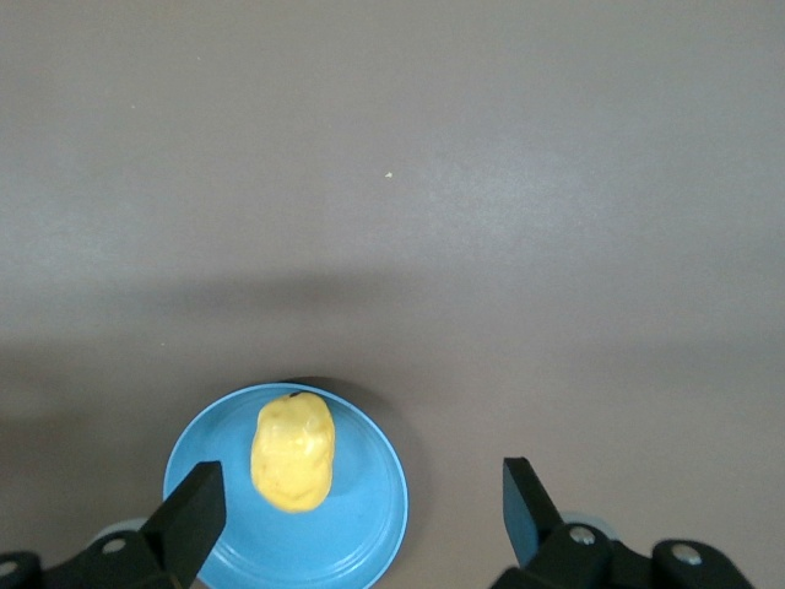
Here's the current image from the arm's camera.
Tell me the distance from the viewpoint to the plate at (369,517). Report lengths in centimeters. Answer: 39.1 centimeters
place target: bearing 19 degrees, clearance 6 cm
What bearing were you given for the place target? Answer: 19 degrees
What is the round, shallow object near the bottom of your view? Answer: A plate
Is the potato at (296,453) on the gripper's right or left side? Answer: left
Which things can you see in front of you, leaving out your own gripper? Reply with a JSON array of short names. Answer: ["blue plate", "yellow lumpy object", "grey surface"]
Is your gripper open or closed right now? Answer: Open
